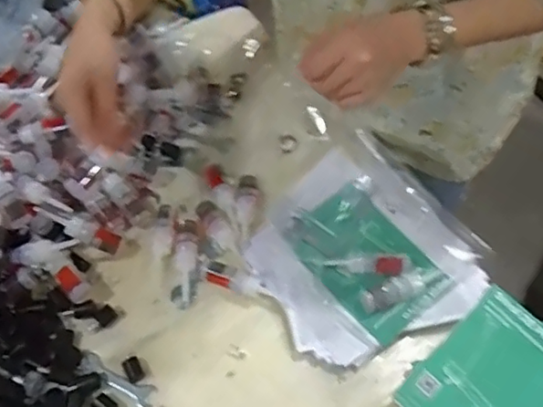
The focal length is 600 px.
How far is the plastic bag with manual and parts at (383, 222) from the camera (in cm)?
69.6
